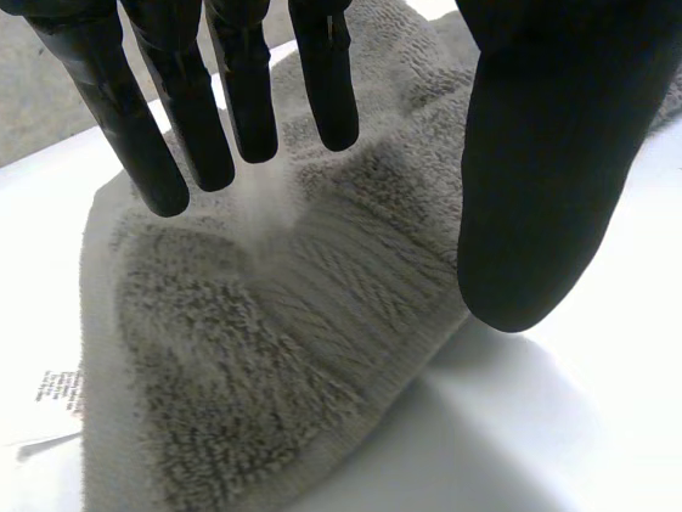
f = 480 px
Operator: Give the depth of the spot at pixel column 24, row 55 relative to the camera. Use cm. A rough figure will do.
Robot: 54cm, roughly.
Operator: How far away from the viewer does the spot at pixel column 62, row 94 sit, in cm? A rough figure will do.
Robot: 58cm.
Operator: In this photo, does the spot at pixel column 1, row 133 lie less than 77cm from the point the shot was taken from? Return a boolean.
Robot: true
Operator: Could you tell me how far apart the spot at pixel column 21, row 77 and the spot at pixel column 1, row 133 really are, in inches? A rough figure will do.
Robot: I'd say 3in.
